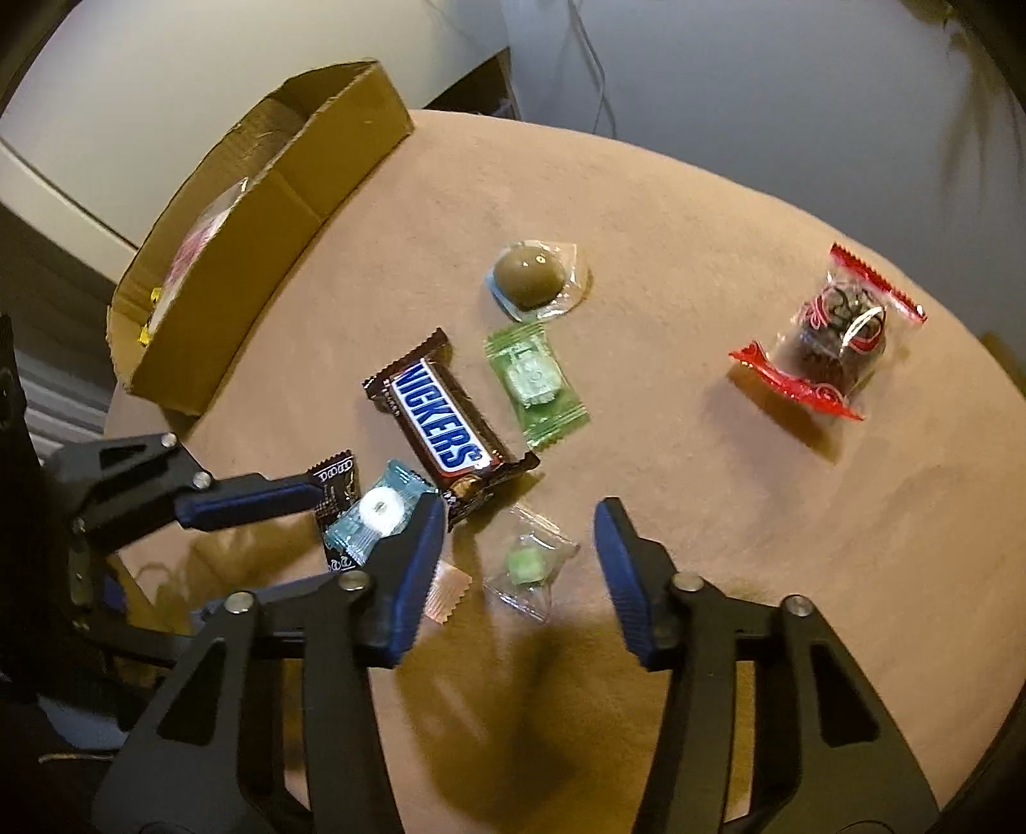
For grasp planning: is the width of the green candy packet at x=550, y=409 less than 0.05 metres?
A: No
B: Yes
B
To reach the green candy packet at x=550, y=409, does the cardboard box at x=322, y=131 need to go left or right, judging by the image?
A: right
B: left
A
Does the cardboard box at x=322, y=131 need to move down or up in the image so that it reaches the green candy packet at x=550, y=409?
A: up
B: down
B
